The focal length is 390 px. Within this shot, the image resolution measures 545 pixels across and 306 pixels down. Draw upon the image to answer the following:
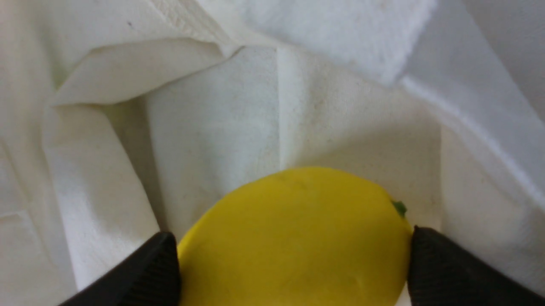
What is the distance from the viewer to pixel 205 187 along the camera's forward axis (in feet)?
0.540

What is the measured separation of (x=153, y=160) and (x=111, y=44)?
0.169 feet

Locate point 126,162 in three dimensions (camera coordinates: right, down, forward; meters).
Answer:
(-0.057, 0.003, 0.151)

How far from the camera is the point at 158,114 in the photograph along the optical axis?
6.38 inches

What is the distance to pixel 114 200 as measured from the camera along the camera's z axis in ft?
0.478

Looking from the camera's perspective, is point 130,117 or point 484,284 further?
point 130,117

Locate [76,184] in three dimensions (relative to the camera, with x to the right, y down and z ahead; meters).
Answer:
(-0.069, 0.010, 0.137)

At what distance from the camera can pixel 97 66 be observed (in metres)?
0.134

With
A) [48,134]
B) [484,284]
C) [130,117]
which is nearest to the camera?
[484,284]

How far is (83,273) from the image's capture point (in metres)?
0.145

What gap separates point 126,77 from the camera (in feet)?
0.465

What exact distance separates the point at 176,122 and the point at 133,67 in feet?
0.098

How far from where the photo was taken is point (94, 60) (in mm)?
132

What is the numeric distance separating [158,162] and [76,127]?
36mm

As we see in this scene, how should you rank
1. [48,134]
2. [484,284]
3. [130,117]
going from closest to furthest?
[484,284]
[48,134]
[130,117]

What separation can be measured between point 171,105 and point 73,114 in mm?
38

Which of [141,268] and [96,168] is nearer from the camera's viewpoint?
[141,268]

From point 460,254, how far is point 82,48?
128mm

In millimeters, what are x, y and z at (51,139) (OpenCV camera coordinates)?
(-75, -6, 132)

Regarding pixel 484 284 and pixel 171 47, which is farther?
pixel 171 47

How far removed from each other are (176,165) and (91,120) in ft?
0.123

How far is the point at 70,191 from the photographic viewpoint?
137 millimetres

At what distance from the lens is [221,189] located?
0.541 ft
